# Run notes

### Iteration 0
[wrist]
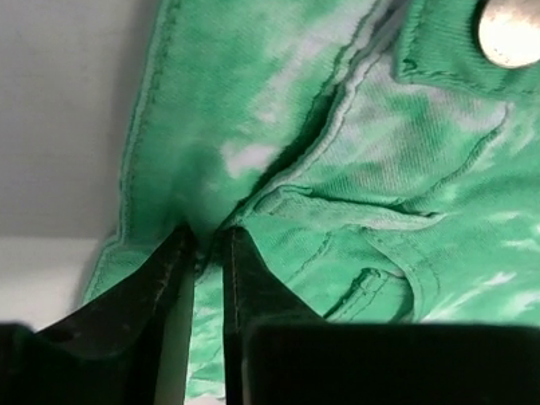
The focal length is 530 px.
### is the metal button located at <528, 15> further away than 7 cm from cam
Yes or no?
yes

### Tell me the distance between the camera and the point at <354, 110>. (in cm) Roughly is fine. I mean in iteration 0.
13 cm

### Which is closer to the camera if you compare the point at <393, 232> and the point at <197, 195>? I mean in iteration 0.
the point at <197, 195>


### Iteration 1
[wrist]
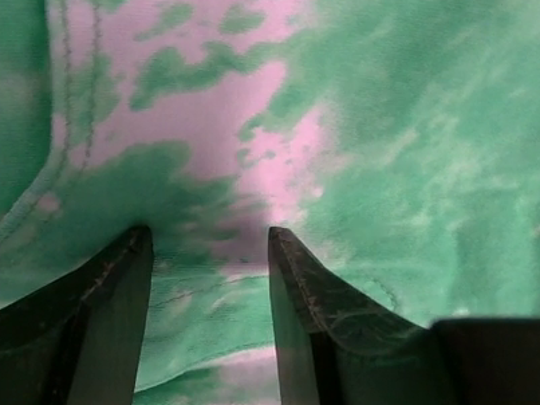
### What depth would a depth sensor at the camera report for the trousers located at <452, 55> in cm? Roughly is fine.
13 cm

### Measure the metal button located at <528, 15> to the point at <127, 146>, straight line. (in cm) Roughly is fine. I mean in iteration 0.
10 cm

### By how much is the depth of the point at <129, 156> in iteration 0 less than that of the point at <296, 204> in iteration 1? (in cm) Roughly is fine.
3 cm

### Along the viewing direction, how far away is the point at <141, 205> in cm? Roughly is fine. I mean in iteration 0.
14 cm

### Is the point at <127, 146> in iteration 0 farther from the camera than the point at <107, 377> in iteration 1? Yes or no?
yes

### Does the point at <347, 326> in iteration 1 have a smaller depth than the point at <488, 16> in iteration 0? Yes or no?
yes

